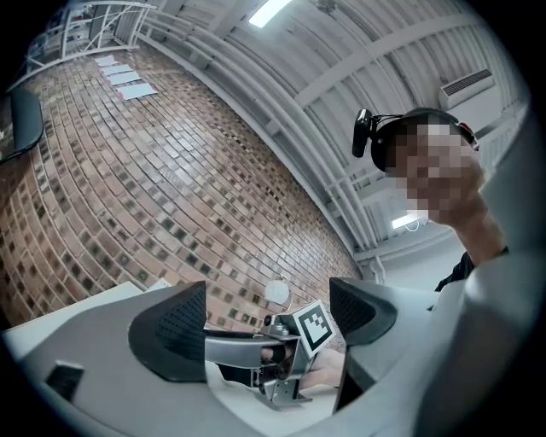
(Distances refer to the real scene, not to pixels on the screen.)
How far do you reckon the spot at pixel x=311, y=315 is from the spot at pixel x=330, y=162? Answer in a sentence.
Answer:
As the crow flies, the spot at pixel x=311, y=315 to the spot at pixel x=330, y=162 is 187.1 centimeters.
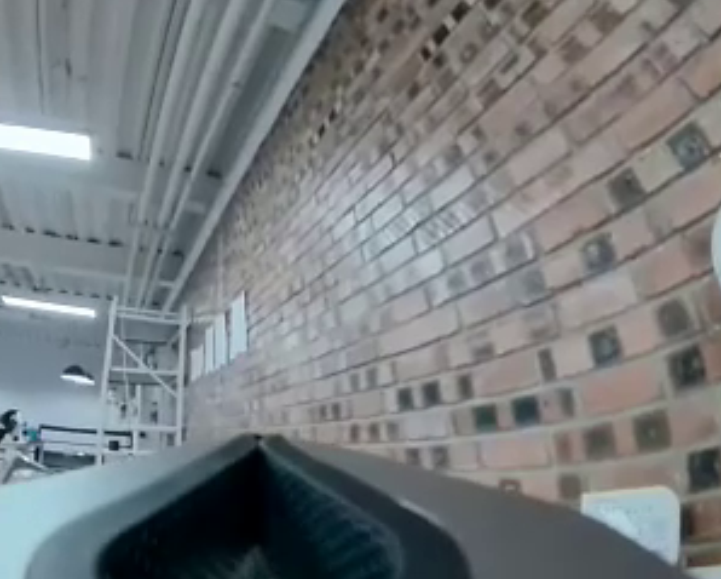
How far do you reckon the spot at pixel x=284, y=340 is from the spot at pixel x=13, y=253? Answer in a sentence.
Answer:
As the crow flies, the spot at pixel x=284, y=340 to the spot at pixel x=13, y=253 is 373.3 centimeters.
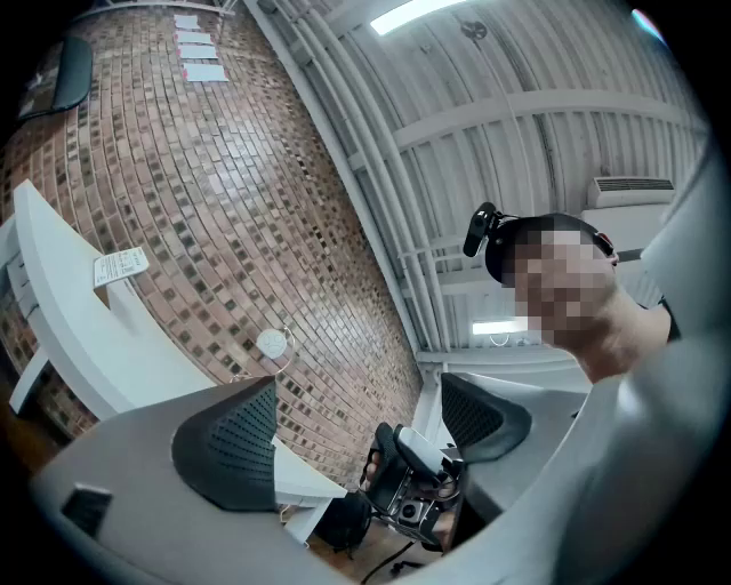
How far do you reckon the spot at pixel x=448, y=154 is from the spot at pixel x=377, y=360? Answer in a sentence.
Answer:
As the crow flies, the spot at pixel x=448, y=154 to the spot at pixel x=377, y=360 is 227.1 centimeters.
